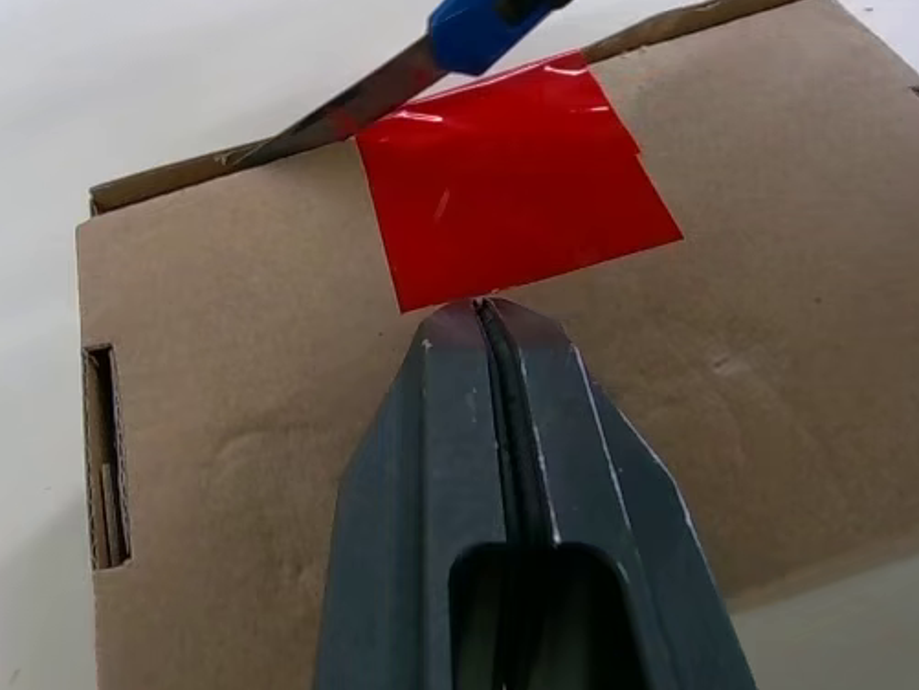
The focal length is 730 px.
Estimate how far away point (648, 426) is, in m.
0.095
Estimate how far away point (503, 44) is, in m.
0.113
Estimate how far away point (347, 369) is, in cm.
10.4
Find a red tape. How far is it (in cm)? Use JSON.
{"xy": [509, 182], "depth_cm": 11.5}
